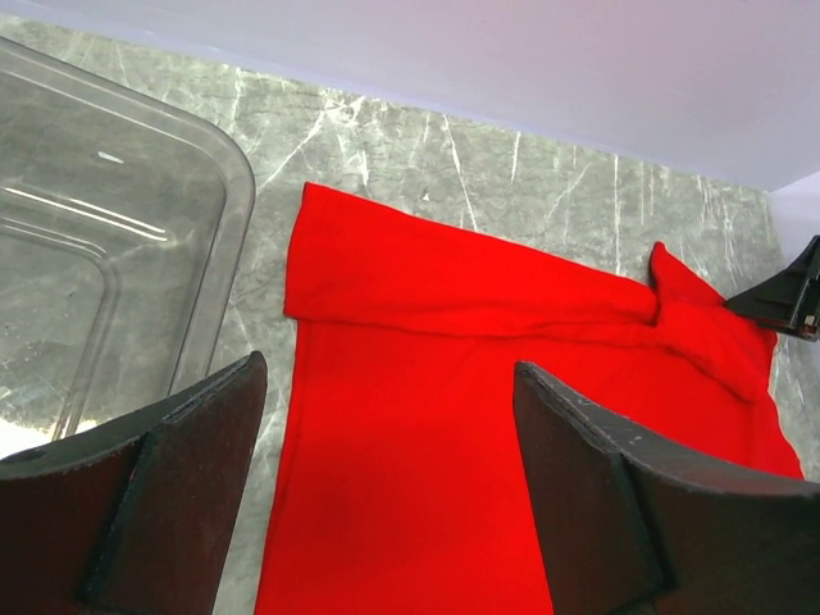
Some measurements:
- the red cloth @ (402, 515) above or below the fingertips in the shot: below
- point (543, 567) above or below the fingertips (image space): below
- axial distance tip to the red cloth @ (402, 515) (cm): 3.5
